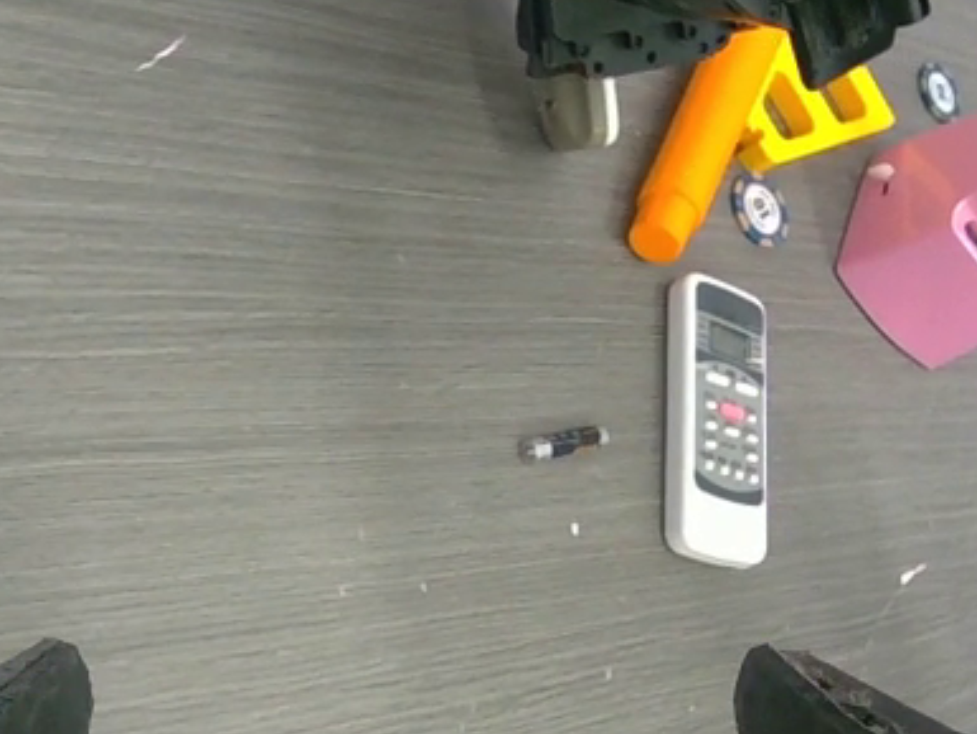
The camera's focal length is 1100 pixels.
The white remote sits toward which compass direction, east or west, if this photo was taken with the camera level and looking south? West.
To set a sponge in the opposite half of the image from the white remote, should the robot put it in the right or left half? Left.
